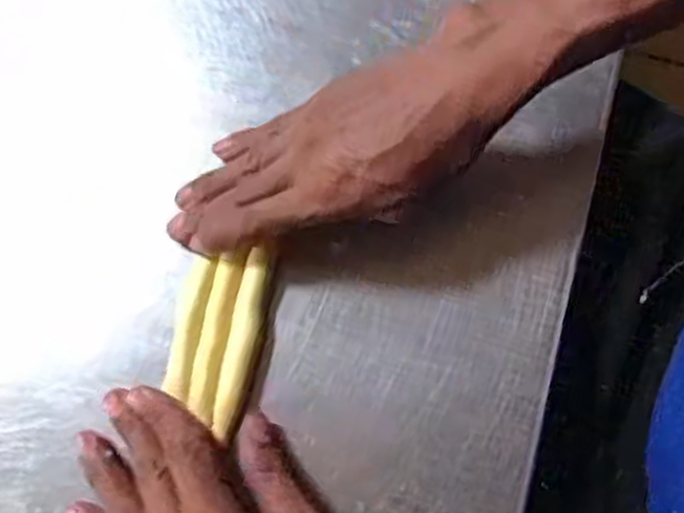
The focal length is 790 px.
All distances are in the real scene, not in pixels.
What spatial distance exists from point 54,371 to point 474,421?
0.224 meters

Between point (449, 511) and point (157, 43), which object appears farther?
point (157, 43)

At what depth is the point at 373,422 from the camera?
1.368 feet

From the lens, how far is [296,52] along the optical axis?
1.564ft

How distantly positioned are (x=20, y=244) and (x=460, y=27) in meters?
0.274

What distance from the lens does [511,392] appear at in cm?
41.6

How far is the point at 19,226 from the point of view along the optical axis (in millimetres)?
467

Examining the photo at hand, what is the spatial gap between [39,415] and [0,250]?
3.86 inches

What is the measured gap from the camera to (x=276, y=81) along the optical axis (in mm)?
473

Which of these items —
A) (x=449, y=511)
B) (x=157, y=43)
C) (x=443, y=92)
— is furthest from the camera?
(x=157, y=43)

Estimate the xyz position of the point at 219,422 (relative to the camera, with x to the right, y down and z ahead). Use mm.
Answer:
(-59, 82, 405)

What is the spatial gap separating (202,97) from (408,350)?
0.196 m

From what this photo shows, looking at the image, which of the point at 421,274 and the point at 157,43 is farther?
the point at 157,43

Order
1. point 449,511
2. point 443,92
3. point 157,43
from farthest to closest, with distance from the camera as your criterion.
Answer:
point 157,43, point 449,511, point 443,92

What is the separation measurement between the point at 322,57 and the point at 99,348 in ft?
0.685

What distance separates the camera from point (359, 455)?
0.412 meters

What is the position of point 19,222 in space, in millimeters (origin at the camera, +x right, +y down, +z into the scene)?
(-181, -20, 468)

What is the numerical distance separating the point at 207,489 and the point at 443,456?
120 millimetres

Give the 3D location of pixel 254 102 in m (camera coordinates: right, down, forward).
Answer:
(-0.051, -0.092, 0.473)

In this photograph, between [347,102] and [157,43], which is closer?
[347,102]

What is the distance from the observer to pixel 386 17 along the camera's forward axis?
0.479 metres

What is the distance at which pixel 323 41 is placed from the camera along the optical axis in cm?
47.7

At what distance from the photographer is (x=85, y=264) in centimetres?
45.6
